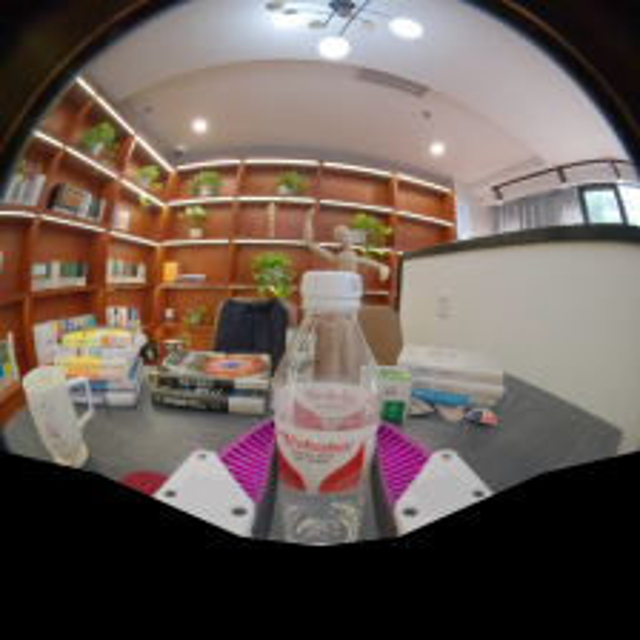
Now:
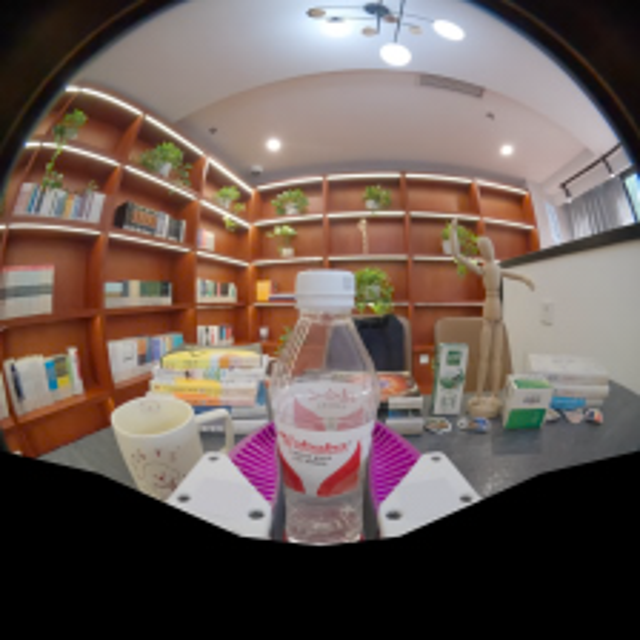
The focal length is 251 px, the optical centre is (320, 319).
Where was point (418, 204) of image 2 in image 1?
[331, 193]
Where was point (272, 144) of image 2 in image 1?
[199, 125]
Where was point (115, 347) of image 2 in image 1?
[39, 330]
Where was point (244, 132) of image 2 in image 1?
[175, 113]
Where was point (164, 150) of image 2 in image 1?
[100, 129]
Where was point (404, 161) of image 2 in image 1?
[326, 150]
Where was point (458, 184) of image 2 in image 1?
[377, 176]
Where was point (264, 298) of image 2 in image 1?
[170, 279]
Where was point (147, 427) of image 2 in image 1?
[44, 390]
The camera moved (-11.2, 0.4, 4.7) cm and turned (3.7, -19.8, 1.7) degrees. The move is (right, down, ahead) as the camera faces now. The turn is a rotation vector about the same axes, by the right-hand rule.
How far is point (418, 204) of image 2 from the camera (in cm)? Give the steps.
Match in image 1: (331, 193)
Lens distortion: too large to triangulate
Depth by eye ≈ 222.2 cm
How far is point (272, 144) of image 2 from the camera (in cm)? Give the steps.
Match in image 1: (199, 125)
Lens distortion: too large to triangulate
Depth by eye ≈ 187.1 cm
